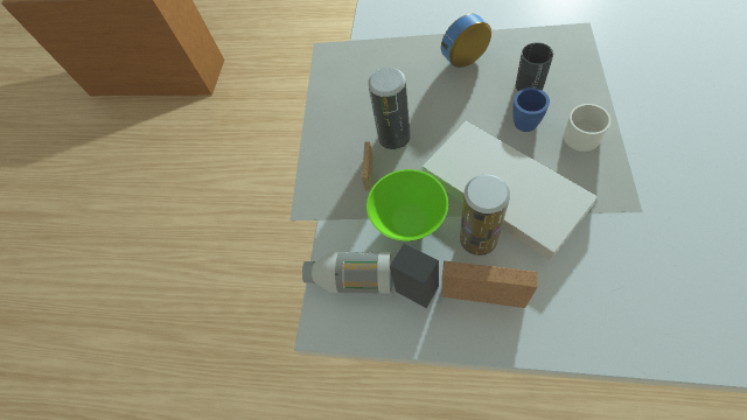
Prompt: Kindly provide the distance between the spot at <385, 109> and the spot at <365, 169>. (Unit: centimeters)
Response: 9.4

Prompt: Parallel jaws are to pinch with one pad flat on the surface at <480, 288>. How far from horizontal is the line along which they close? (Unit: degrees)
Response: 0

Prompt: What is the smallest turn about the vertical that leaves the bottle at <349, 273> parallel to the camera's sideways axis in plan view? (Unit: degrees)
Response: 3

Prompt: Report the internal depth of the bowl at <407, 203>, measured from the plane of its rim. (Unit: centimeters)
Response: 4.7

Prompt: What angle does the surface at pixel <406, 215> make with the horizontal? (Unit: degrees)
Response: 0

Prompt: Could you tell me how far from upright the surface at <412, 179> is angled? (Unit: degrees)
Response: 26

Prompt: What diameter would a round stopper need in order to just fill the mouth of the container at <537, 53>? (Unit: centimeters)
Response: 4.4

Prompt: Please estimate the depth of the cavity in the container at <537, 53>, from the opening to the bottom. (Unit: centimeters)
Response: 6.8

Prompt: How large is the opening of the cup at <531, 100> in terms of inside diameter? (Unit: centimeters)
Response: 4.2

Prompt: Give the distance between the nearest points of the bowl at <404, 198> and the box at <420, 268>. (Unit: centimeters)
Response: 2.1

